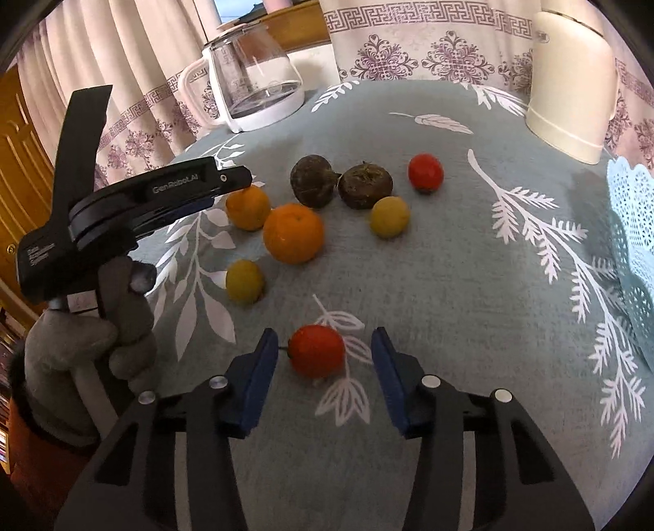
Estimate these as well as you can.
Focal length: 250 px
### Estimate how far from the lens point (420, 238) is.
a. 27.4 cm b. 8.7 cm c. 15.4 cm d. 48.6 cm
c

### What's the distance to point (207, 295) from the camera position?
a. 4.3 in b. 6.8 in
b

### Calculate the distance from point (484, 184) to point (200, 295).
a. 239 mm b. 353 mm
a

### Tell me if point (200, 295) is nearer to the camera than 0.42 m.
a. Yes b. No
a

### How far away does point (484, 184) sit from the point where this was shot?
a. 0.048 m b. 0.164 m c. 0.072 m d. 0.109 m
b

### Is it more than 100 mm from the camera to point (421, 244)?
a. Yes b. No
a

